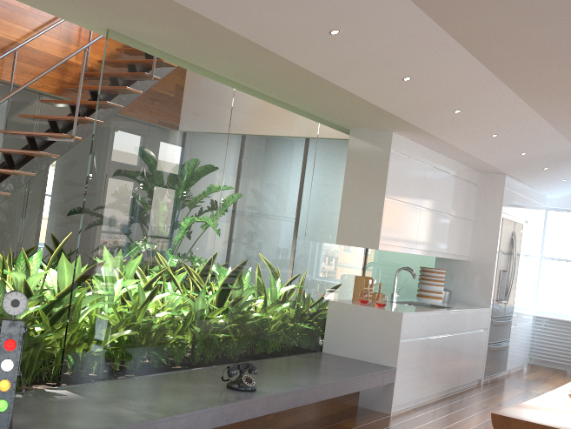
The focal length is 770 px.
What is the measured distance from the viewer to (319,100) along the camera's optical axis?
538 centimetres

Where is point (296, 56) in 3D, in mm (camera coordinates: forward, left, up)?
(4227, -62, 869)

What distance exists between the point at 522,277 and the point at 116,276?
21.0ft

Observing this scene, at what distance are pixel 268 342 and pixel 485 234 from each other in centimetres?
359

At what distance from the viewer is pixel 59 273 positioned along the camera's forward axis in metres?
4.49

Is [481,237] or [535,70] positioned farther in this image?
[481,237]

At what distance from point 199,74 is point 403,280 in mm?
3962

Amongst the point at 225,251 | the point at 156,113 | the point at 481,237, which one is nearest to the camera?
the point at 156,113

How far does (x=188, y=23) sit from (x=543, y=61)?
2.18 meters

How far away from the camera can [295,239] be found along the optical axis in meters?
5.95

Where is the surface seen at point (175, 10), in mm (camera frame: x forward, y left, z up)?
(3539, 505, 942)

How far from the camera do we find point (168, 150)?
15.0ft

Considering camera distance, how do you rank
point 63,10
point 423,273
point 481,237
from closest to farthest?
point 63,10
point 423,273
point 481,237

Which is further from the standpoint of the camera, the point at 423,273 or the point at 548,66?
the point at 423,273

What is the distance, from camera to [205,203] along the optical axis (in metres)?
4.93

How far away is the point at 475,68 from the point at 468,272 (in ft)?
13.1

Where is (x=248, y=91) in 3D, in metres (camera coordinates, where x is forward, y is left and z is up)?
(5.23, 0.25, 0.83)

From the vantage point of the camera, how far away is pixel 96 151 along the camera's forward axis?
4065mm

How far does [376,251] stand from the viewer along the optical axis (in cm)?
730

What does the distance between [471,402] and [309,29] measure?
14.7 ft

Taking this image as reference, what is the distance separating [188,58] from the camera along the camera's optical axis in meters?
4.56

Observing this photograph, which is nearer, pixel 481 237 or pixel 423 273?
pixel 423 273

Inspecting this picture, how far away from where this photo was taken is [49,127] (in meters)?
6.88
